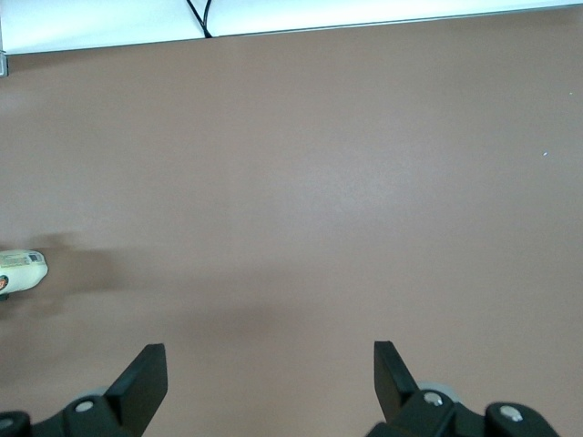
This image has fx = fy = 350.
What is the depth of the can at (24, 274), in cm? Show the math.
True size ≈ 7.1 cm
Opposite edges: (24, 249), (24, 289)
Apparent size = 289 - 249 = 40 px
Depth = focal length * true size / apparent size = 350 * 7.1 / 40 = 62.1 cm
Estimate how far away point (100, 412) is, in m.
0.100
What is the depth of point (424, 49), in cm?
64.3
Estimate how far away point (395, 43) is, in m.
0.644
